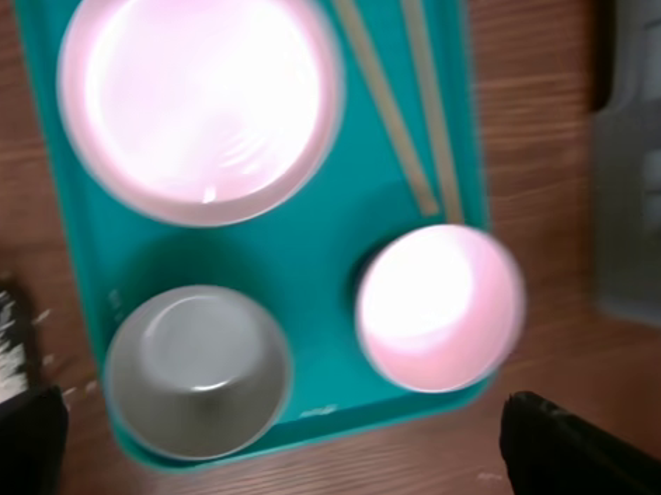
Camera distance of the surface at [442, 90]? The depth is 0.355m.
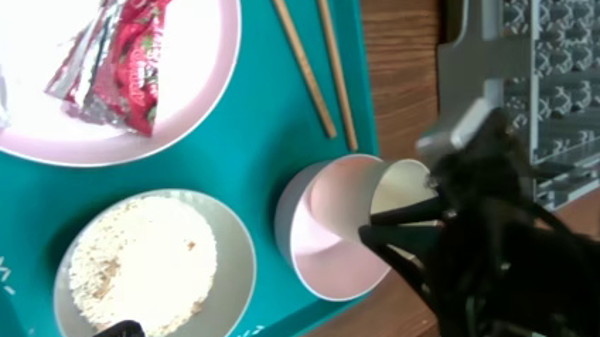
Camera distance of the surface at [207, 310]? The depth is 0.336m.
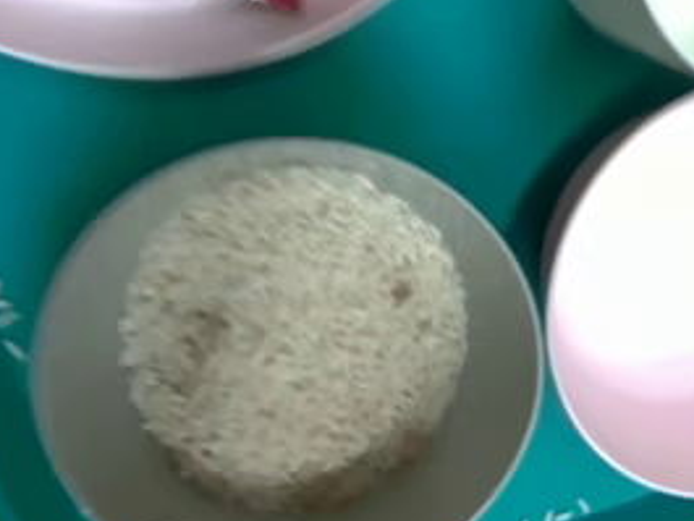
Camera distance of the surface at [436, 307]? The depth is 0.245m.
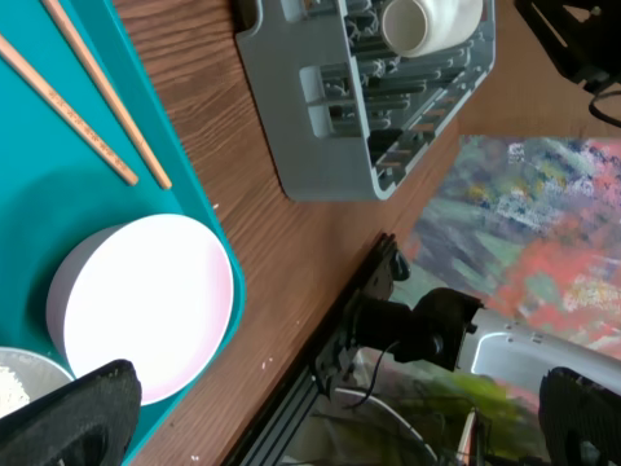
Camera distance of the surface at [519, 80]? The depth is 0.765m.
